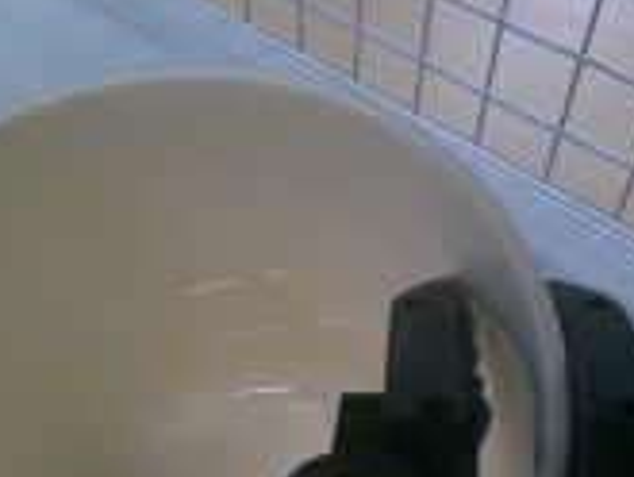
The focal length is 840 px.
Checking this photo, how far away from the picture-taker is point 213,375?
0.592 ft

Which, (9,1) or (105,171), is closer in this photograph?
(105,171)

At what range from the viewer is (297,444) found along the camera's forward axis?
0.571 feet

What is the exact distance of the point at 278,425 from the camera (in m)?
0.177

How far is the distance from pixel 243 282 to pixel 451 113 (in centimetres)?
14.8

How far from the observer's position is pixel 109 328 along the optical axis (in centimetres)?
16.8

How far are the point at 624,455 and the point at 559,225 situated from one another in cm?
18.3

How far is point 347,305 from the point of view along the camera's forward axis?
0.166 m

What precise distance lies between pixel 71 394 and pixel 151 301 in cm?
2.3

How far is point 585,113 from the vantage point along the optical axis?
0.301 metres

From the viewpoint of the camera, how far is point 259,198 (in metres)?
0.153

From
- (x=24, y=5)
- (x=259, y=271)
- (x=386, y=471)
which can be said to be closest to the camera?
(x=386, y=471)

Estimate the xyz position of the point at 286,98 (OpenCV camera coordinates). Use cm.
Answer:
(-0.4, -2.1, 12.7)

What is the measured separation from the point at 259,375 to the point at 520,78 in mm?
186

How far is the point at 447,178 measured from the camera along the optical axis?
0.110 meters

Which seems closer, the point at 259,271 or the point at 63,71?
the point at 259,271

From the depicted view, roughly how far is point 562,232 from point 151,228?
0.441 ft

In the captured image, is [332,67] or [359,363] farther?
[332,67]

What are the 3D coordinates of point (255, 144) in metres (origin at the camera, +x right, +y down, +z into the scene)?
(-0.009, -0.015, 0.140)

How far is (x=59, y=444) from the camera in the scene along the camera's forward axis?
0.167m

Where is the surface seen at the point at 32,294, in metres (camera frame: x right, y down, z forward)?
(-0.048, 0.010, 0.151)

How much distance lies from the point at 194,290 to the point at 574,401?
4.05 inches

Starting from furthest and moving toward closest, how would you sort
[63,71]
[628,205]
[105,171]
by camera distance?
[63,71], [628,205], [105,171]
